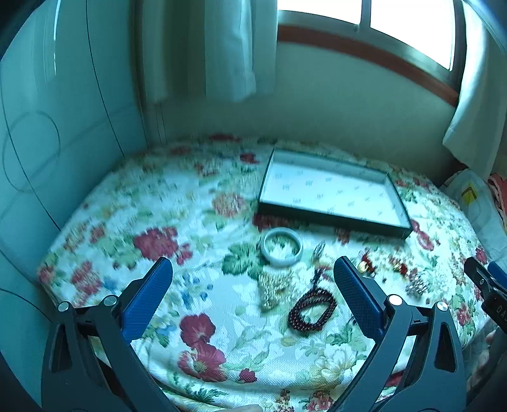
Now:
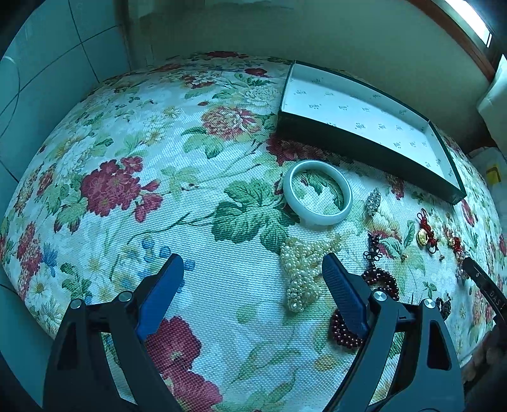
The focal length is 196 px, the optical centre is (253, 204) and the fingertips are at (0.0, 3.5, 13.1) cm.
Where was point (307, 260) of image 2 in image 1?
[273, 283]
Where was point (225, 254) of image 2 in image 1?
[229, 281]
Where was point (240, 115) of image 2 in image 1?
[236, 200]
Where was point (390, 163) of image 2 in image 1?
[338, 222]
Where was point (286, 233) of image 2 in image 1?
[262, 269]
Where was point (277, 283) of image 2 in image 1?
[256, 295]
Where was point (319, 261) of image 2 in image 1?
[280, 283]
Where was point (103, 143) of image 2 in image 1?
[145, 214]
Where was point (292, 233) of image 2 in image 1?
[265, 269]
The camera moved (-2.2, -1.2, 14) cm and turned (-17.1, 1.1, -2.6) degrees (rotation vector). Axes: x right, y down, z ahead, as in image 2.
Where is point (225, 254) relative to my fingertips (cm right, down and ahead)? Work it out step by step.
Match in image 1: (229, 281)
Lens distortion: too large to triangulate
Depth ~ 14.4 cm
Right of the camera = (x - centre x) * depth / focal length = (225 - 253) * 14.4 / 196 = -2.1 cm
Down from the camera = (y - centre y) * depth / focal length = (254 - 204) * 14.4 / 196 = 3.7 cm
From the fingertips = (right, down, depth) - fingertips = (-2.1, 3.7, 14.4) - (0.0, 3.5, 13.1) = (-2.1, 0.2, 1.3) cm
Between the fingers? maybe
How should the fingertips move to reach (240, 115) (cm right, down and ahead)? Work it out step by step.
Match in image 1: (236, 200)
Lens distortion: too large to triangulate
Depth ~ 22.8 cm
Right of the camera ~ -1.6 cm
Down from the camera ~ -11.2 cm
From the fingertips = (right, down, depth) - fingertips = (-1.6, -11.2, 22.8) - (0.0, 3.5, 13.1) = (-1.6, -14.7, 9.7) cm
Between the fingers? no
